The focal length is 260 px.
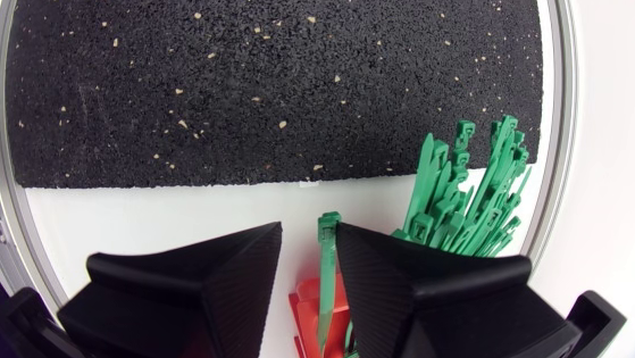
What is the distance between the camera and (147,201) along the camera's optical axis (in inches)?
6.24

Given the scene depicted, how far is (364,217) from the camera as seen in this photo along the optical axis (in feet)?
0.69

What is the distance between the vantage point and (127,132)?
0.438ft

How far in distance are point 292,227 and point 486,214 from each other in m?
0.14

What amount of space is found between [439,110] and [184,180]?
0.649 feet

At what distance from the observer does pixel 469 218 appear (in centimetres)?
11.8

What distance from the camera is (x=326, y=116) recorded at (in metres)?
0.17

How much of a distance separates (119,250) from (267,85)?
0.18m

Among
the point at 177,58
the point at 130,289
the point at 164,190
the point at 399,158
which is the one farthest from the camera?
the point at 399,158

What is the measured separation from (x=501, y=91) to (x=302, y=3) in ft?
0.69

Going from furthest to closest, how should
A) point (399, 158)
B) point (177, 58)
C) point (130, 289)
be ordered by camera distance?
point (399, 158) > point (177, 58) > point (130, 289)

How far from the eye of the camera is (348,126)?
17.2 centimetres

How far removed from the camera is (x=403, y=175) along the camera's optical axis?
19.8cm

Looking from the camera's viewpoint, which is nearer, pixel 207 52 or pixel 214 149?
pixel 207 52

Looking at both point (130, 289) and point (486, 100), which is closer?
point (130, 289)

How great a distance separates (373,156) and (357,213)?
51 millimetres

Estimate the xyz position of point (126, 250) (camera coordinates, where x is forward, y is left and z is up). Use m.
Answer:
(0.165, 0.157, -0.063)

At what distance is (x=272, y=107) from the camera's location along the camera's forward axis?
155 millimetres

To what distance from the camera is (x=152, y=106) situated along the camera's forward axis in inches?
5.26

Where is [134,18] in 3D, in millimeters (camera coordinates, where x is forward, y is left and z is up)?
(110, 118, 100)

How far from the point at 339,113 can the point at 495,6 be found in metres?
0.22

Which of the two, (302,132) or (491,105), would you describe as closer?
(302,132)

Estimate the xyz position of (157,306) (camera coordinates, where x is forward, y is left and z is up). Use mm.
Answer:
(38, 30, -25)
